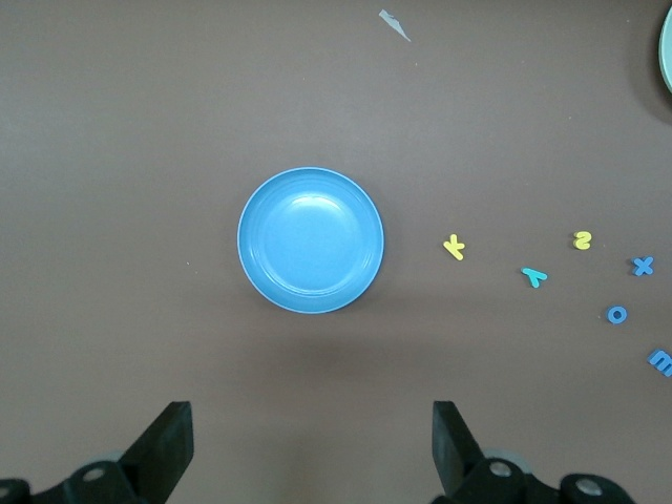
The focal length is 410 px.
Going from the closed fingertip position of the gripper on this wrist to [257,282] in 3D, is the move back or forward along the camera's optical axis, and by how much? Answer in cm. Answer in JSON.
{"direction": "forward", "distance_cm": 39.4}

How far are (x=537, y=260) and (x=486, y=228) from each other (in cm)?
8.4

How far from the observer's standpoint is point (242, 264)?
57.7cm

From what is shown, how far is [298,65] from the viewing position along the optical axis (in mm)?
541

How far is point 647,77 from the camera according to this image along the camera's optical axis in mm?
521

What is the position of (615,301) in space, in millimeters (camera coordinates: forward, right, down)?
(559, 384, 63)

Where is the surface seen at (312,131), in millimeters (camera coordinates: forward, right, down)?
(551, -36, -169)

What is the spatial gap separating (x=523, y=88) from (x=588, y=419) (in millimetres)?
474

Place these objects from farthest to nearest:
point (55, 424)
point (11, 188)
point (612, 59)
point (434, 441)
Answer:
point (55, 424) → point (11, 188) → point (612, 59) → point (434, 441)

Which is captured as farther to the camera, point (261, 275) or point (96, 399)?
point (96, 399)

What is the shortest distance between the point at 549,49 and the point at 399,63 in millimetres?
194

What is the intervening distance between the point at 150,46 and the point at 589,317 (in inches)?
27.95

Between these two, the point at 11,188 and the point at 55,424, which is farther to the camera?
the point at 55,424

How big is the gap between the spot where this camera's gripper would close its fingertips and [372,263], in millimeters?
396

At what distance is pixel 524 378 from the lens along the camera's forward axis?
580mm

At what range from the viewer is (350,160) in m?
0.55

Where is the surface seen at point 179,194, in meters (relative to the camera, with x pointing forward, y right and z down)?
(0.572, -0.226, -0.087)

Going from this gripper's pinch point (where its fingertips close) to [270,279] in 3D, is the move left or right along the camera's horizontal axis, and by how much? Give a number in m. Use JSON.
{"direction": "left", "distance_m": 0.085}

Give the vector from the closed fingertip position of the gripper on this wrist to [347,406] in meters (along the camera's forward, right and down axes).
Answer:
(0.435, 0.022, 0.160)

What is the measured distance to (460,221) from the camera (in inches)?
21.89

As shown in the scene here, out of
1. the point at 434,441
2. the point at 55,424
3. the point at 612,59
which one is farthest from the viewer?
the point at 55,424

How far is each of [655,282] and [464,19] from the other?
1.441 ft

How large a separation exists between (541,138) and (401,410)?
426 mm

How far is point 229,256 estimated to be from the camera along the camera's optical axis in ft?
1.90

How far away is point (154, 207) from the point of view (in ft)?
1.89

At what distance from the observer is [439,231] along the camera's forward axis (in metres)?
0.56
